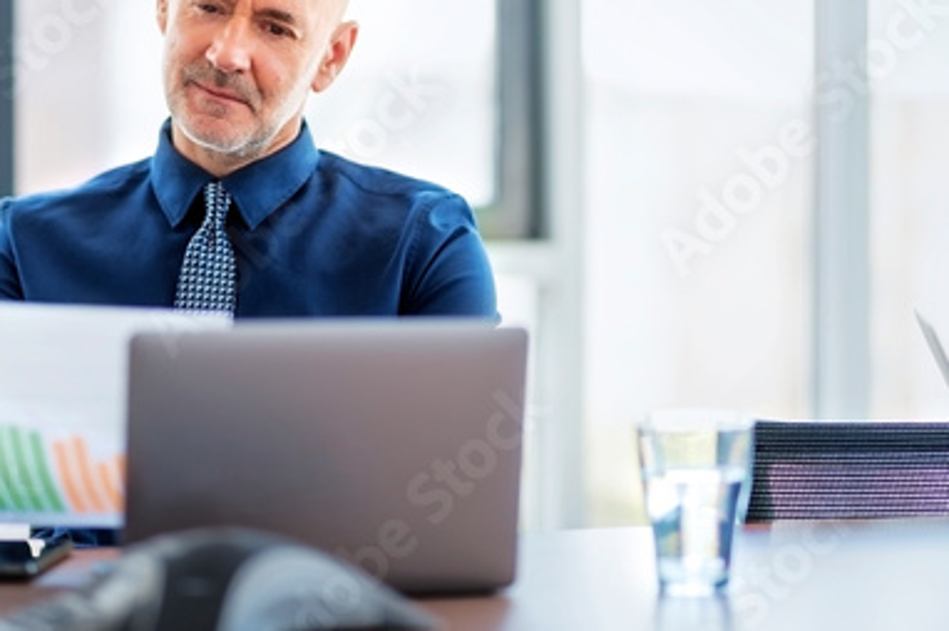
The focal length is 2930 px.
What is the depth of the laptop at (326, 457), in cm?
182.0
